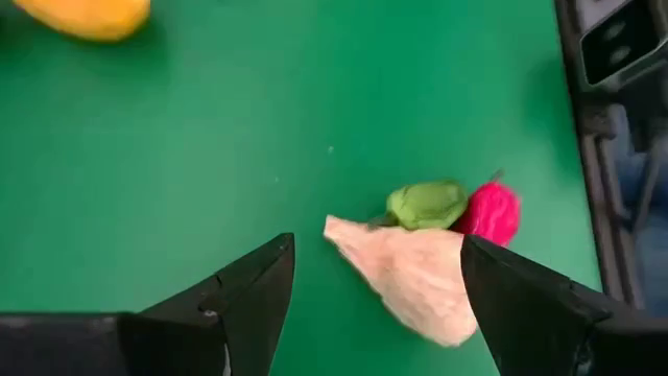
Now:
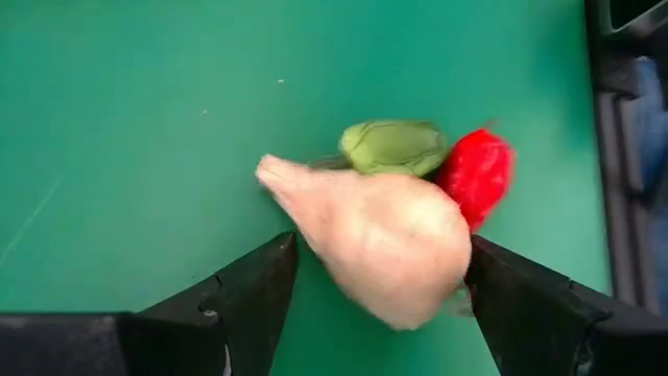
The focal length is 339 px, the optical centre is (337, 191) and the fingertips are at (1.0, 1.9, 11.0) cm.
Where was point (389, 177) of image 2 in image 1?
[431, 232]
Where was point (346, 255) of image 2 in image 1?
[401, 295]
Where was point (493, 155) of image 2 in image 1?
[504, 203]
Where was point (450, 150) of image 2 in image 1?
[469, 201]
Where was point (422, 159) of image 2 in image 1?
[450, 211]
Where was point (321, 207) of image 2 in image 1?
[379, 258]
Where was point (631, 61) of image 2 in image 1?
[607, 107]
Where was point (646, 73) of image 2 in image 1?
[619, 118]
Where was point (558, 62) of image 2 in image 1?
[547, 109]
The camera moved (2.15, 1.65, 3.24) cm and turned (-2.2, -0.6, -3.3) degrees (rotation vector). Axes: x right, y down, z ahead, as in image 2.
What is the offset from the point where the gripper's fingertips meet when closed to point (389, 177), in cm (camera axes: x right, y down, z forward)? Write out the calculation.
In image 1: (431, 232)
Lens distortion: small
Without the rotation = (431, 232) rotated by (2.2, 0.6, 3.3) degrees = (432, 224)
Parallax in y = 224 - 177 = 47 px
Pixels from centre = 224 - 191 = 33 px
Depth = (focal length * move down - pixels from centre * move ahead) / parallax = (339 * 1.65 - 33 * 3.24) / 47 = (559.35 - 106.92) / 47 = 452.43 / 47 = 9.6 cm
Right of the camera = (x - centre x) * depth / focal length = (389 - 337) * 9.6 / 339 = 1.5 cm
Down from the camera = (y - centre y) * depth / focal length = (177 - 191) * 9.6 / 339 = -0.4 cm
Offset = (right, down, depth) - fingertips = (1.5, -0.4, 9.6) - (1.0, 1.9, 11.0) = (0.5, -2.3, -1.4) cm
Between the fingers? no
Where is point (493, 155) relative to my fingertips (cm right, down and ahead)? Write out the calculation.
In image 1: (504, 203)
Lens distortion: small
Without the rotation = (504, 203) rotated by (2.2, 0.6, 3.3) degrees = (508, 200)
Parallax in y = 200 - 155 = 45 px
Pixels from centre = 200 - 191 = 9 px
Depth = (focal length * move down - pixels from centre * move ahead) / parallax = (339 * 1.65 - 9 * 3.24) / 45 = (559.35 - 29.16) / 45 = 530.19 / 45 = 11.8 cm
Right of the camera = (x - centre x) * depth / focal length = (493 - 337) * 11.8 / 339 = 5.4 cm
Down from the camera = (y - centre y) * depth / focal length = (155 - 191) * 11.8 / 339 = -1.3 cm
Offset = (right, down, depth) - fingertips = (5.4, -1.3, 11.8) - (1.0, 1.9, 11.0) = (4.4, -3.2, 0.8) cm
Between the fingers? no
